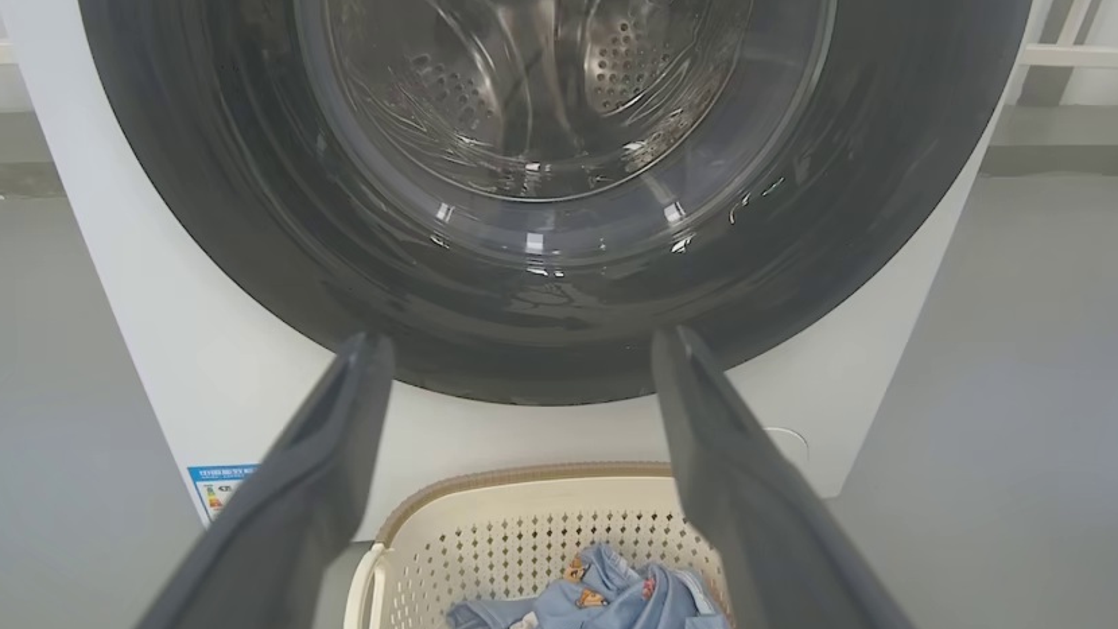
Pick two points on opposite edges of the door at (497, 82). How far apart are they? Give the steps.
Physical span ~ 46.6 cm
Edges: (101, 82), (1004, 82)
Apparent span = 1004 - 101 = 903 px
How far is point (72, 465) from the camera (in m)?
0.66
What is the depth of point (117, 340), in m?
0.80
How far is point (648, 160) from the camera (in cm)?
46.1
